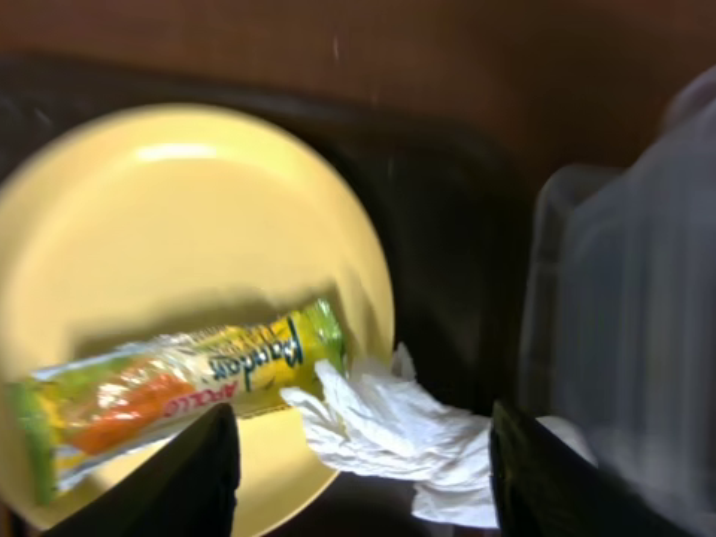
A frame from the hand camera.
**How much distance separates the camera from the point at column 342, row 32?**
about 249 millimeters

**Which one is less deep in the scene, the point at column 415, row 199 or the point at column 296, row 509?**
the point at column 296, row 509

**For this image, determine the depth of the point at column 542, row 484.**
about 66 millimeters

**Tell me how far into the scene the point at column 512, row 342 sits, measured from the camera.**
about 222 millimeters

